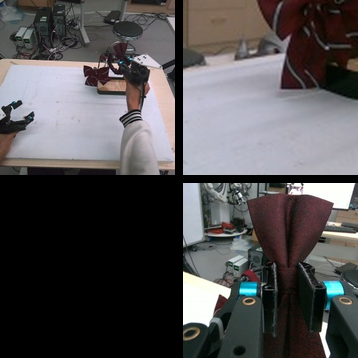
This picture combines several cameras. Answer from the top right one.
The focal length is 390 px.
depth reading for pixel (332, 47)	43.3 cm
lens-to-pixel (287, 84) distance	42.4 cm
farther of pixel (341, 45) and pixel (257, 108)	pixel (341, 45)
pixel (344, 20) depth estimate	43.0 cm
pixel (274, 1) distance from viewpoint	39.5 cm
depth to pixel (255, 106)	37.9 cm
